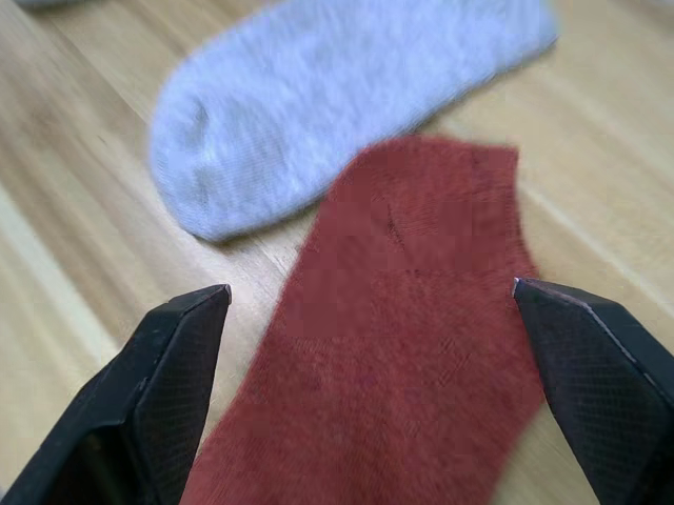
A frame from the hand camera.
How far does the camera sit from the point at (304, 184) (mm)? The camera is 133 mm from the point at (304, 184).
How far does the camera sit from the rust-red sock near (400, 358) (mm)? The camera is 108 mm from the rust-red sock near (400, 358).
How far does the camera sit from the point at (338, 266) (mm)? The camera is 121 mm from the point at (338, 266).
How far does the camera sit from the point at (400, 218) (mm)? The camera is 122 mm from the point at (400, 218).
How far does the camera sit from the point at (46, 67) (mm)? The camera is 184 mm from the point at (46, 67).
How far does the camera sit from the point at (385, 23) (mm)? The camera is 158 mm from the point at (385, 23).
